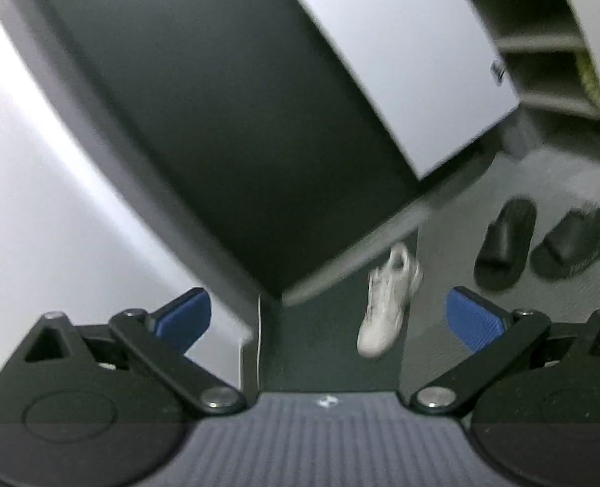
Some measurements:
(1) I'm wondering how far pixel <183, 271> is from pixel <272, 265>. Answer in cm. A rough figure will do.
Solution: Approximately 33 cm.
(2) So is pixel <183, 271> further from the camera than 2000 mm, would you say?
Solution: Nope.
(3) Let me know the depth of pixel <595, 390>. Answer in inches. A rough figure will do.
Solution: Approximately 2 in.
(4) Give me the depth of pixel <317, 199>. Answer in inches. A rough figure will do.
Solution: Approximately 46 in.
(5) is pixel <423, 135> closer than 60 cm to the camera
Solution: Nope.
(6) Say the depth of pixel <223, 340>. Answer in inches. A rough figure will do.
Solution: Approximately 42 in.
